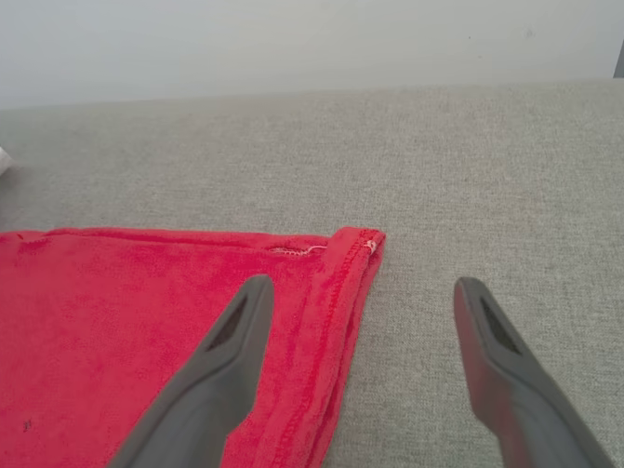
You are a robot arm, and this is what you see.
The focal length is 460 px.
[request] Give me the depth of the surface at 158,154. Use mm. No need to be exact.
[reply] 344 millimeters
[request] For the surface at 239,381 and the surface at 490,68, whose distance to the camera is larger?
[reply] the surface at 490,68
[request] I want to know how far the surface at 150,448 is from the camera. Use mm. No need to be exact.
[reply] 70 millimeters
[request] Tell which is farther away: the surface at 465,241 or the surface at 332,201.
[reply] the surface at 332,201
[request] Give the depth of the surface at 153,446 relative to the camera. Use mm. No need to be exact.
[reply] 71 millimeters
